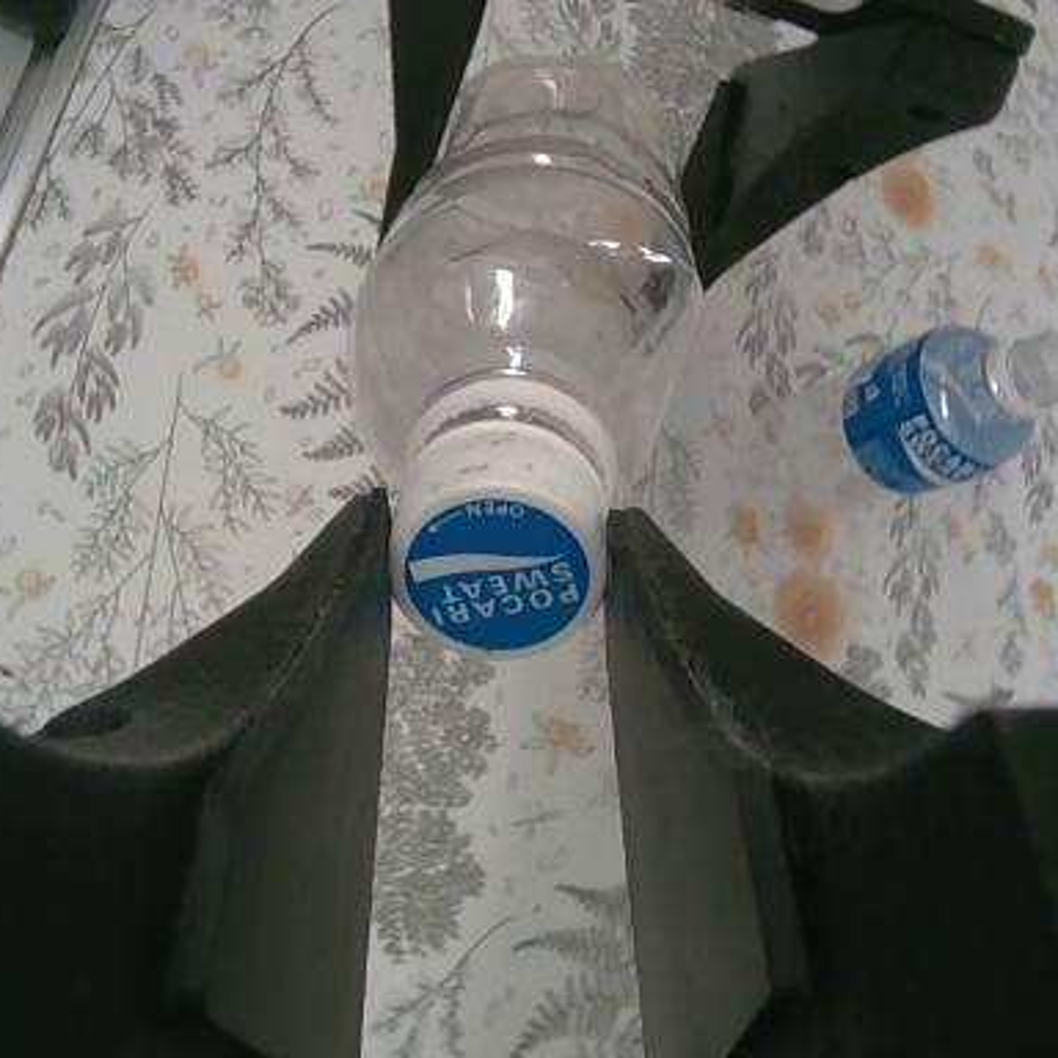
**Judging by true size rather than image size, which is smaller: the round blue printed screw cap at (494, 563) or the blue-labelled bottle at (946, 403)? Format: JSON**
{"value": "round blue printed screw cap"}

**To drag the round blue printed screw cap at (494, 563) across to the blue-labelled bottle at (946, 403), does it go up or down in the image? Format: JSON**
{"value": "up"}

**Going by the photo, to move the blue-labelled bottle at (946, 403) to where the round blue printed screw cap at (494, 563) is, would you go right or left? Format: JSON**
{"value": "left"}

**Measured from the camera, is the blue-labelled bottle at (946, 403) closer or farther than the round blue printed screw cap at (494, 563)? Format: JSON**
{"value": "farther"}

